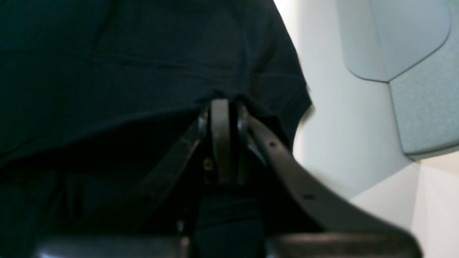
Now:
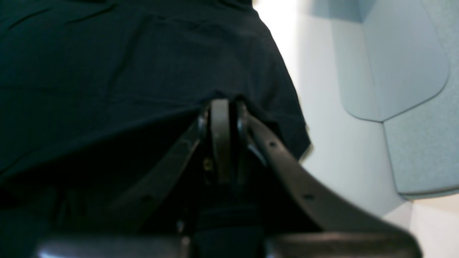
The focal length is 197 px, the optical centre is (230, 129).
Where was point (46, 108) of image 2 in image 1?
[24, 69]
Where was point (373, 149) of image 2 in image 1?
[377, 109]
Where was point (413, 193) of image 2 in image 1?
[420, 151]
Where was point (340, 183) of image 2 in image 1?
[343, 143]
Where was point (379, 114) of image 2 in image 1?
[385, 74]
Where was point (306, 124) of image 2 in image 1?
[307, 84]
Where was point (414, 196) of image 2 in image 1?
[421, 155]
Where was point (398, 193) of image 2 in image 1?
[404, 154]
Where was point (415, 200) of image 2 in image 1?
[422, 160]
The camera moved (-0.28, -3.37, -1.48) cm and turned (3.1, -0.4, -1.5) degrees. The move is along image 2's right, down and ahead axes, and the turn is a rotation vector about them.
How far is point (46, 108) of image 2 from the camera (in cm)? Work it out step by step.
In image 1: (24, 69)
Lens distortion: small
Without the rotation = (24, 69) rotated by (-3.1, 0.4, 1.5) degrees = (31, 76)
Parallax in y = 76 - 108 = -32 px
Pixels from centre = 76 - 129 = -53 px
Depth = (focal length * move down - pixels from centre * move ahead) / parallax = (197 * (-3.37) - (-53) * (-1.48)) / (-32) = (-663.89 - 78.44) / (-32) = -742.33 / (-32) = 23.2 cm
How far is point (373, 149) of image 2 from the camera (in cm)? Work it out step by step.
In image 1: (377, 109)
Lens distortion: small
Without the rotation = (377, 109) rotated by (-3.1, 0.4, 1.5) degrees = (379, 124)
Parallax in y = 124 - 149 = -25 px
Pixels from centre = 124 - 129 = -5 px
Depth = (focal length * move down - pixels from centre * move ahead) / parallax = (197 * (-3.37) - (-5) * (-1.48)) / (-25) = (-663.89 - 7.4) / (-25) = -671.29 / (-25) = 26.9 cm
